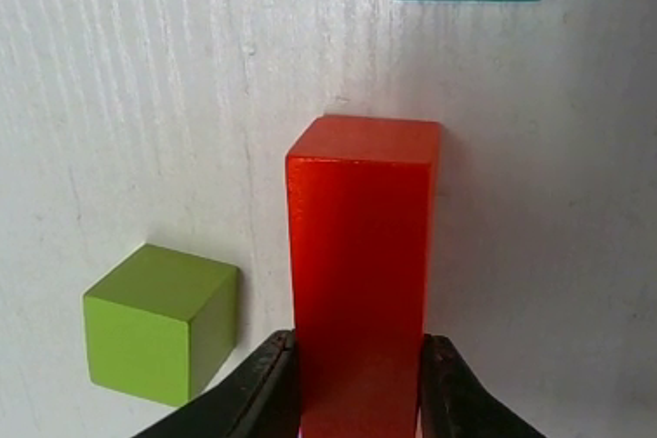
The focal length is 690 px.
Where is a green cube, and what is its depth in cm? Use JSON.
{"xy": [162, 311], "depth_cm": 14.3}
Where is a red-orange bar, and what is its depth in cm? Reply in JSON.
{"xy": [362, 172], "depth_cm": 11.5}
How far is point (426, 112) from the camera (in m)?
0.13
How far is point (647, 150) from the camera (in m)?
0.13
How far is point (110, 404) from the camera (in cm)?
19.5
